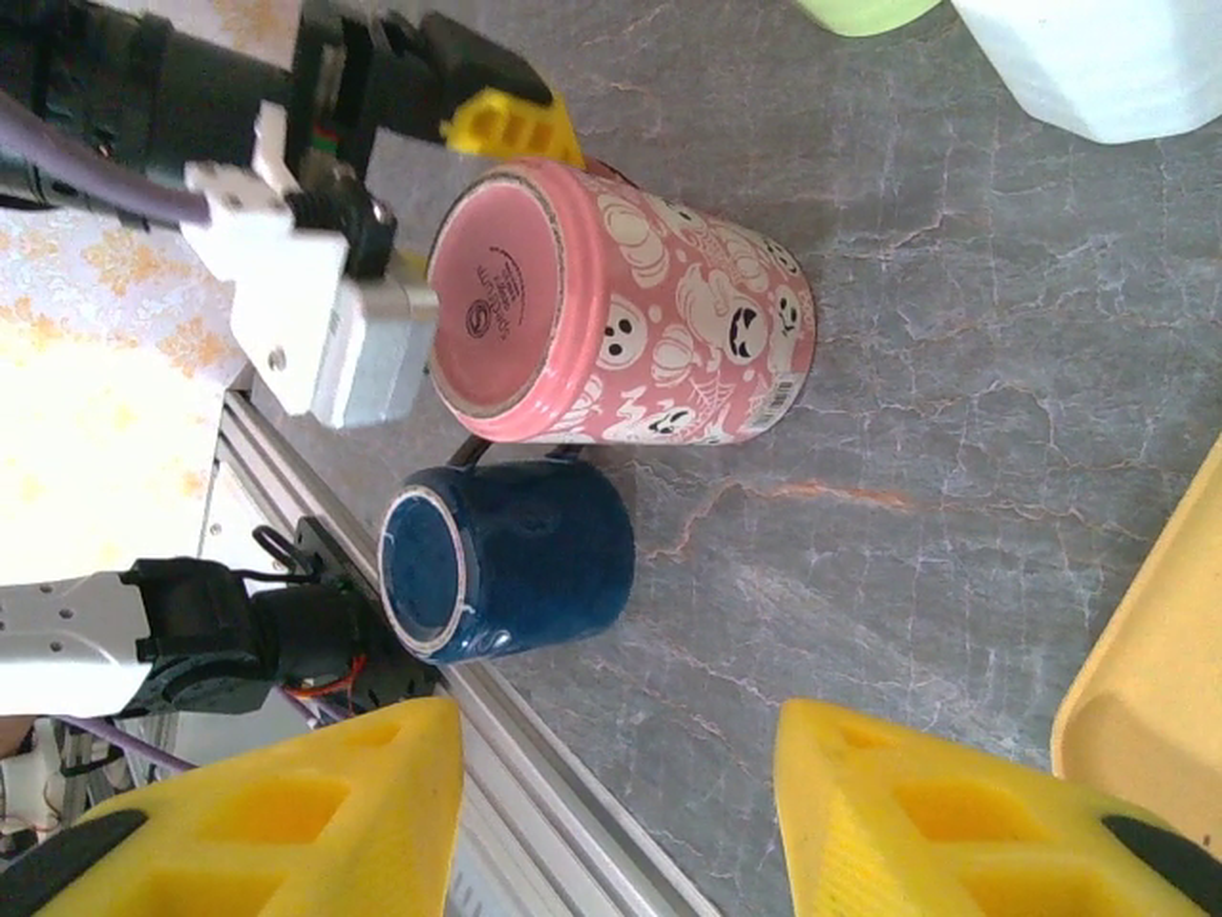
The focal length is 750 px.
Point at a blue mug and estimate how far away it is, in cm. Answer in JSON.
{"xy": [503, 558], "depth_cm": 29.6}
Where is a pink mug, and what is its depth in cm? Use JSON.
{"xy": [613, 314], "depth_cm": 20.9}
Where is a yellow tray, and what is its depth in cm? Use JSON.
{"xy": [1138, 717], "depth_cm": 20.5}
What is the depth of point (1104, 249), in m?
0.213
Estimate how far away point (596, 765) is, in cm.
36.1
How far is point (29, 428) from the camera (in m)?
0.623
